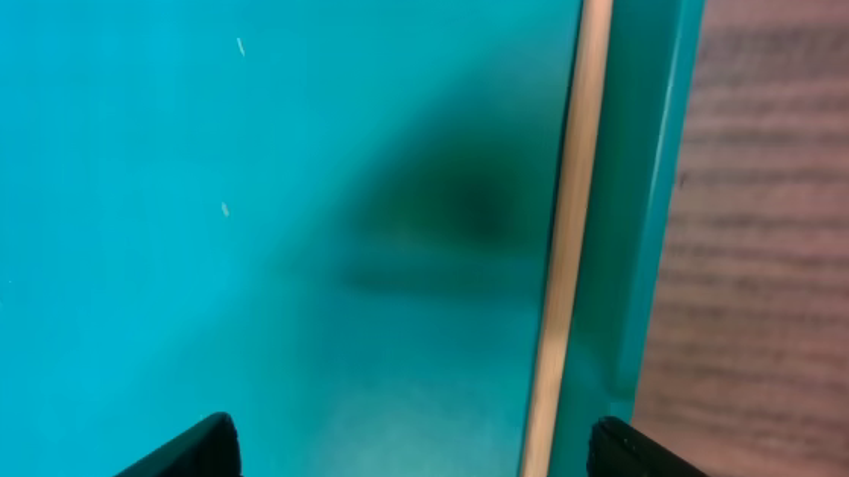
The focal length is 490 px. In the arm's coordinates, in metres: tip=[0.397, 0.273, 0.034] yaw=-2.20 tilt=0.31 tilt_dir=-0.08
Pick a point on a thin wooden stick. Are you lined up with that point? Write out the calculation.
Thin wooden stick: at (561, 278)
Where the gripper would land: (434, 371)
Gap right in the picture ≈ 0.031 m
Gap up in the picture ≈ 0.027 m
Picture right, in the arm's axes = (cos(yaw), sin(yaw)) = (cos(-2.20), sin(-2.20)) = (-0.589, -0.808)
Picture up, in the arm's axes = (-sin(yaw), cos(yaw)) = (0.808, -0.589)
Move = gap right × picture right + gap up × picture up = 0.031 × (-0.589, -0.808) + 0.027 × (0.808, -0.589) = (0.004, -0.041) m
Target = tip + move = (0.397, 0.273) + (0.004, -0.041) = (0.401, 0.232) m
Length of the move = √(0.004² + (-0.041)²) = 0.041 m
Lined up (within 0.02 m)? 0.041 ≥ 0.02, so no
